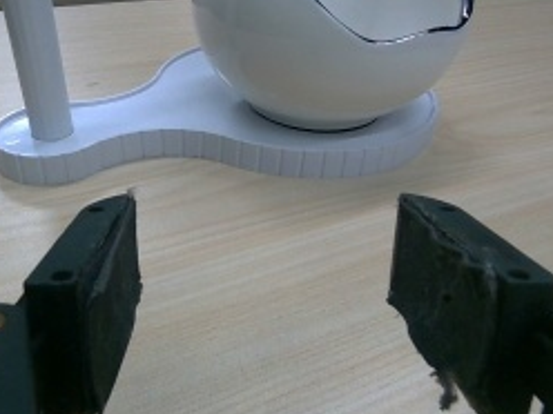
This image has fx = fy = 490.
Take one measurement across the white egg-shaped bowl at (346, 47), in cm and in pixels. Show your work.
Physical size ≈ 11.9 cm
Edge pixels: (197, 28), (464, 28)
Size in the image = 464 − 197 = 267 px
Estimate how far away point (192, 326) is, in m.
0.158
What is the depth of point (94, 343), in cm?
7.3
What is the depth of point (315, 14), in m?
0.188
